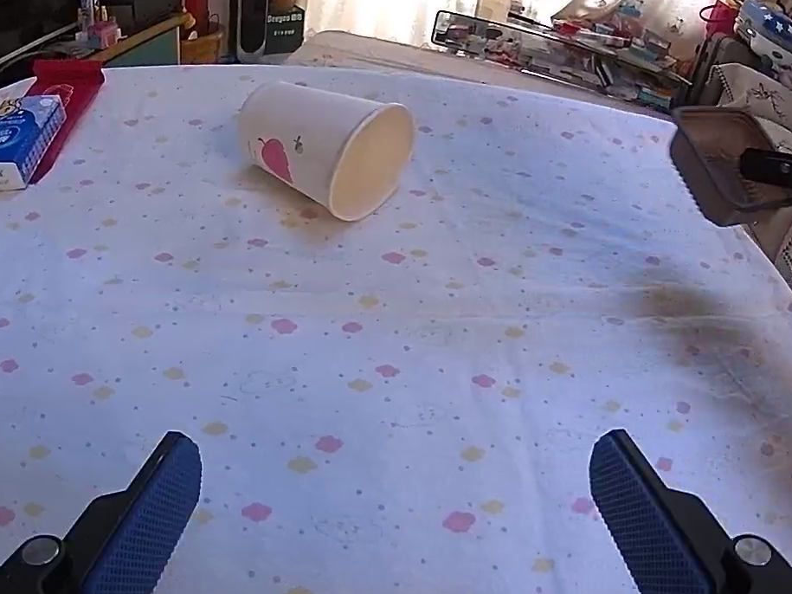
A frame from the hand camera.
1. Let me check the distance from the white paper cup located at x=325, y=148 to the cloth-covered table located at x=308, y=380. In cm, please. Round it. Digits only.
12
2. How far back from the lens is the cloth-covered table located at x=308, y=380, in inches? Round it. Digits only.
8
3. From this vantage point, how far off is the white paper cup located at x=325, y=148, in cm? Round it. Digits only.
26
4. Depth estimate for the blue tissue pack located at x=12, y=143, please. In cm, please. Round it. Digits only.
27
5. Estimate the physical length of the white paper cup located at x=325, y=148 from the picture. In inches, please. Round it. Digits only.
4
